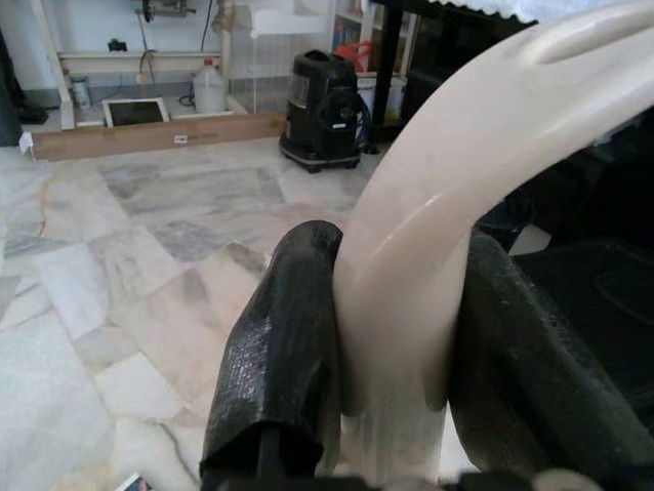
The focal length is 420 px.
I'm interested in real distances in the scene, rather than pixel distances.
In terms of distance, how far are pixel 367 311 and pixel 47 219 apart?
56.77 inches

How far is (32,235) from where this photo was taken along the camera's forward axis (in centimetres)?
117.2

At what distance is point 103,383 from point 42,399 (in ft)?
0.348

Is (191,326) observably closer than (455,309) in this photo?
No

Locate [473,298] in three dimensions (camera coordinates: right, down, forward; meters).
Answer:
(0.022, 0.008, 0.063)

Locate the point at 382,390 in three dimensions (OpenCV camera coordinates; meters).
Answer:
(0.010, 0.025, 0.072)

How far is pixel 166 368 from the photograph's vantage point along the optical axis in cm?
88.4

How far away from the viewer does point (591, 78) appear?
0.076 m

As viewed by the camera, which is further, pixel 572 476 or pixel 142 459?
pixel 142 459

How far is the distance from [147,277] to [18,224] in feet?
1.526

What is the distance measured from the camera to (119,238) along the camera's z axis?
1.194m

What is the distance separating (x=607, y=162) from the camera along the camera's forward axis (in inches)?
35.73

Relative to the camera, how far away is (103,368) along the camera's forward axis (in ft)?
2.860

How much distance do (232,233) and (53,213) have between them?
546 millimetres

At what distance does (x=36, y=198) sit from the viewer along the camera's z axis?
1313 millimetres

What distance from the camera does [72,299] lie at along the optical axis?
1003 millimetres

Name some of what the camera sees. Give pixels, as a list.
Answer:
- dustpan handle (450, 204)

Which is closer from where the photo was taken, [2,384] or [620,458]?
[620,458]
